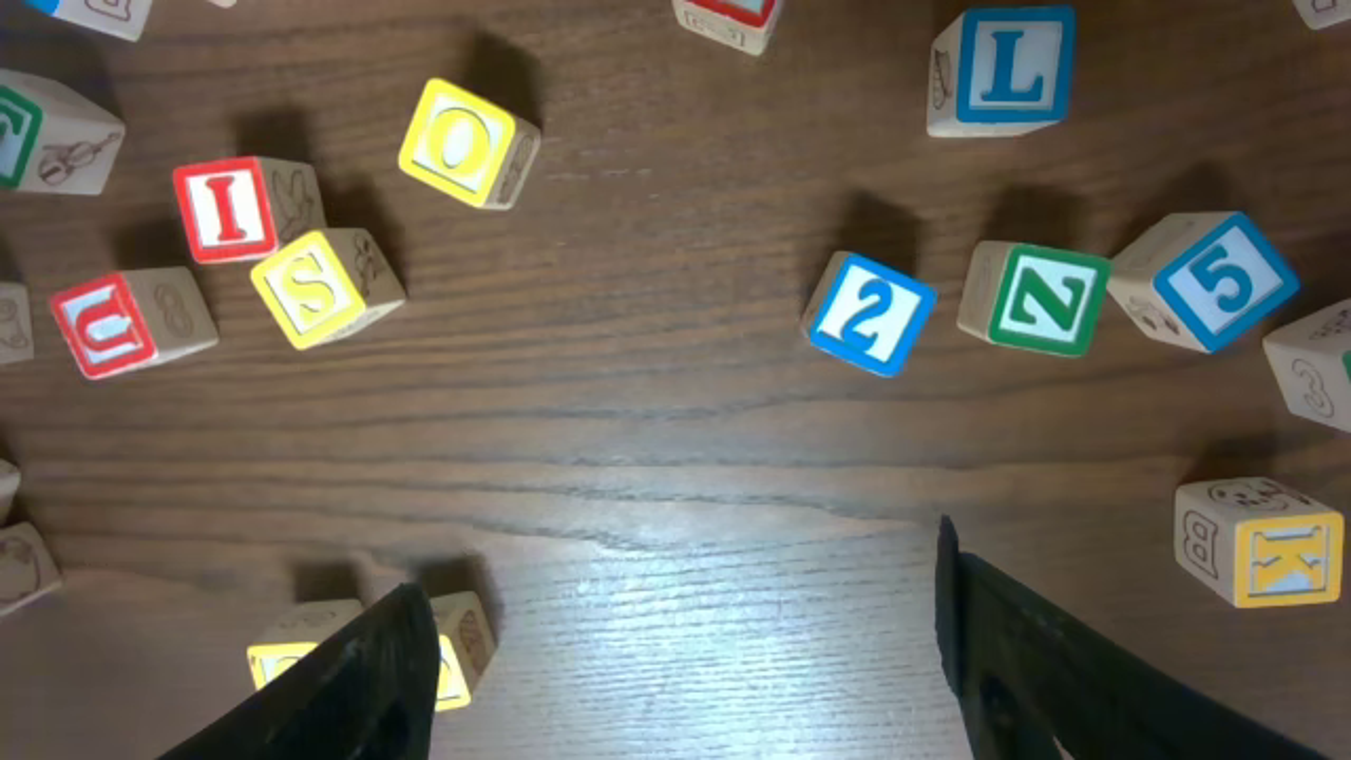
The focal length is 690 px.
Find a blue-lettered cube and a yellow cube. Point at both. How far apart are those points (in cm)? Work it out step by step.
Blue-lettered cube: pixel (870, 307), depth ≈ 20.4 cm
Yellow cube: pixel (471, 146), depth ≈ 20.5 cm
Offset in the image plane ≈ 12.9 cm
Depth offset = 20.5 - 20.4 = 0.1 cm
Straight-line distance = √(offset in the image plane² + depth offset²) = √(12.9² + 0.1²) = 12.9 cm
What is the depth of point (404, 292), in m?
0.25
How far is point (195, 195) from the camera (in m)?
0.21
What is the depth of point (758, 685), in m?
0.27
